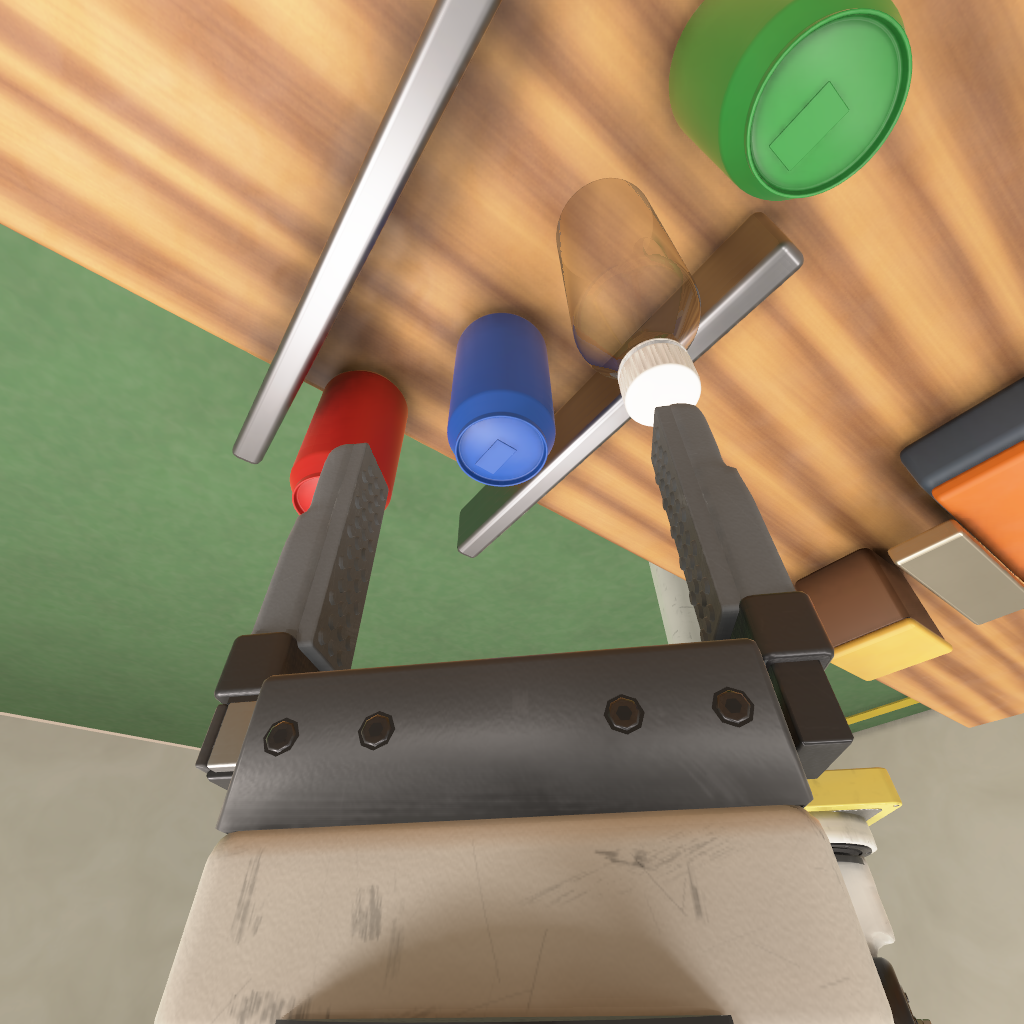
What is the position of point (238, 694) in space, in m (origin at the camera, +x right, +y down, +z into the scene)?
(-0.043, 0.029, 0.082)

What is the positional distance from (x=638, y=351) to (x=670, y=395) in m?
0.02

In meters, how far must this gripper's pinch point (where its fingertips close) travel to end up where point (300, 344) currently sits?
0.25

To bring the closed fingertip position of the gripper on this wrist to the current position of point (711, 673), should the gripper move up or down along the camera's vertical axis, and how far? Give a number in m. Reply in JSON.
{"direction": "down", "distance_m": 0.036}

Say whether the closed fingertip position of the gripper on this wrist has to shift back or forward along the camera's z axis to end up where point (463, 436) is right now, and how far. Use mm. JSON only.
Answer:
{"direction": "forward", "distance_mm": 169}

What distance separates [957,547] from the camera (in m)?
0.43

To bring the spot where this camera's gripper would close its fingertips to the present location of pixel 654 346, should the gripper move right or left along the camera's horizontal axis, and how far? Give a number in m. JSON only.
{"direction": "right", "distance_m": 0.056}

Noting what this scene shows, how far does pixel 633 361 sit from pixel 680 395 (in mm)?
23

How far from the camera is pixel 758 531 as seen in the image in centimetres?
9.1

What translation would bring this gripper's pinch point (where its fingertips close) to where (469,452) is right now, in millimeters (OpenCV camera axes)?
(-25, -20, 177)

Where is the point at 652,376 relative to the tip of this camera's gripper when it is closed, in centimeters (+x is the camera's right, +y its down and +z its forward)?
(5.3, -3.6, 6.8)

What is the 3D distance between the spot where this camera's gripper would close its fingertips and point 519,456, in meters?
0.18

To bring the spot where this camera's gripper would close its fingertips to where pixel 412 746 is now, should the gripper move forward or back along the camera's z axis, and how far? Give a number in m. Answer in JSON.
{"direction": "back", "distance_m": 0.065}

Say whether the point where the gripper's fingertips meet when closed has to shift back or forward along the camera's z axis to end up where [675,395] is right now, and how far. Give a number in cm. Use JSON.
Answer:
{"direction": "forward", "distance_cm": 7.4}

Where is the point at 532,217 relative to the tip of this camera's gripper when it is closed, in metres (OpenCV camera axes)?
(0.013, -0.167, 0.191)

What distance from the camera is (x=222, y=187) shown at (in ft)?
1.00

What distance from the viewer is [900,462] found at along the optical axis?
475 mm

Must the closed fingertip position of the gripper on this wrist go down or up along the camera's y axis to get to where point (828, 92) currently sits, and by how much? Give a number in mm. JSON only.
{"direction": "up", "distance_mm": 133}

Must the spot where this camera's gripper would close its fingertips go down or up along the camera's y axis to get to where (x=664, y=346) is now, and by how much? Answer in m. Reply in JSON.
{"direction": "up", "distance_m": 0.049}

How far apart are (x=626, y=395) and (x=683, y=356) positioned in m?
0.03
